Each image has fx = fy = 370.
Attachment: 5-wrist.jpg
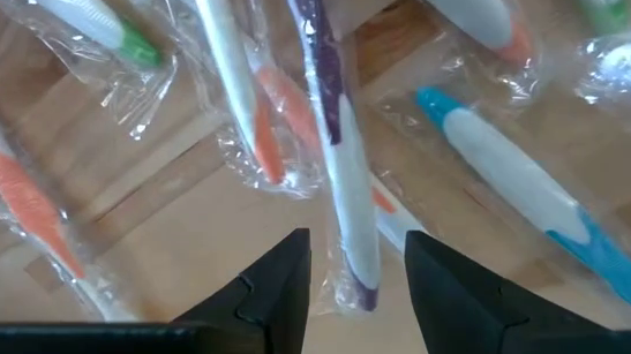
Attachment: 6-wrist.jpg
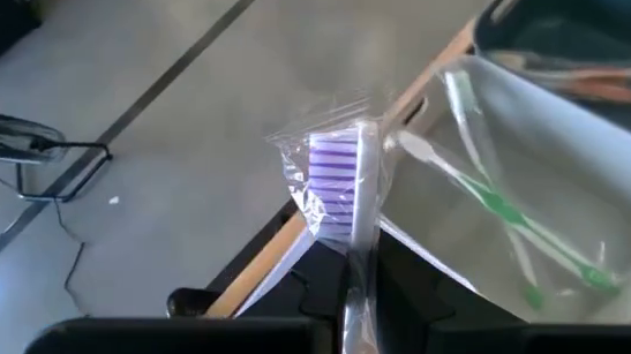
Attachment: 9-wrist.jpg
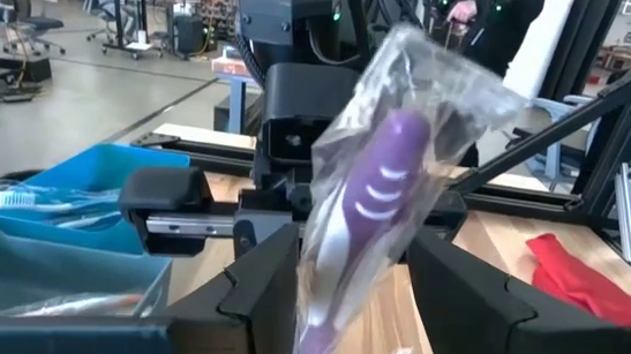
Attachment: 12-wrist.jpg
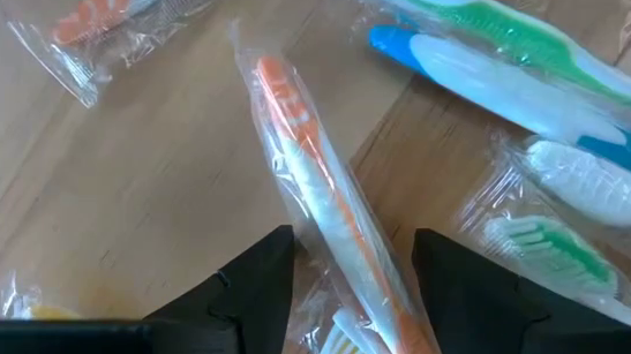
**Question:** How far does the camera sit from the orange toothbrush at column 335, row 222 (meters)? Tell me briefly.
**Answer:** Roughly 0.099 m.

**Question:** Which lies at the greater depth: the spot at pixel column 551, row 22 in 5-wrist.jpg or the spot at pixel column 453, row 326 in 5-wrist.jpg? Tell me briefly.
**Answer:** Probably the spot at pixel column 551, row 22 in 5-wrist.jpg.

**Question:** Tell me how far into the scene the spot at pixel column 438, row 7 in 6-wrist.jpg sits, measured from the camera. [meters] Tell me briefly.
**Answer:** Close to 1.430 m.

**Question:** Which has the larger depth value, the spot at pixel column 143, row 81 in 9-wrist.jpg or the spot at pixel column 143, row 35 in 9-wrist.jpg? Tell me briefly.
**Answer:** The spot at pixel column 143, row 35 in 9-wrist.jpg is the more distant one.

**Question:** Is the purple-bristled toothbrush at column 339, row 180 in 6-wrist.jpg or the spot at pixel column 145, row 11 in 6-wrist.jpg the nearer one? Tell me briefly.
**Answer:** The purple-bristled toothbrush at column 339, row 180 in 6-wrist.jpg is nearer the lens.

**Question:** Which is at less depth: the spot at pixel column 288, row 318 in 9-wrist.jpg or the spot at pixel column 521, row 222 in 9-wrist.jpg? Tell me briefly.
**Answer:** The spot at pixel column 288, row 318 in 9-wrist.jpg is closer to the camera.

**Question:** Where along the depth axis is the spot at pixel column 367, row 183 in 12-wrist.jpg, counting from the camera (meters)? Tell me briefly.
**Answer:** Estimated at 0.104 m.

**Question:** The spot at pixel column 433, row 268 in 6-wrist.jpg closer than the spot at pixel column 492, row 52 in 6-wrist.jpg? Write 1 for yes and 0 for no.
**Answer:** 1

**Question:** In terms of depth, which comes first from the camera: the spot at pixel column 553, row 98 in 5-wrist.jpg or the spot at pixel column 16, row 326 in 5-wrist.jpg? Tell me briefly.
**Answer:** The spot at pixel column 16, row 326 in 5-wrist.jpg, by the look of it.

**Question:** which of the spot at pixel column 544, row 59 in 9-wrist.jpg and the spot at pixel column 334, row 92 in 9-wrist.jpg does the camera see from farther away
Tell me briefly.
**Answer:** the spot at pixel column 544, row 59 in 9-wrist.jpg

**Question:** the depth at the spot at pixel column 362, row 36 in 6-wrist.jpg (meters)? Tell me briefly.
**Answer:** 1.470 m from the camera.

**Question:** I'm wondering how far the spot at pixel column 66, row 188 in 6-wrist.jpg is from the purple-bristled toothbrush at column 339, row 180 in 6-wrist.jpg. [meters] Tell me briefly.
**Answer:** They're about 1.757 m apart.

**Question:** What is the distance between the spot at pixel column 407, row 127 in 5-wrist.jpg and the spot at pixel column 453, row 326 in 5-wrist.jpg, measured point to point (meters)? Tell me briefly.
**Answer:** About 0.066 m.

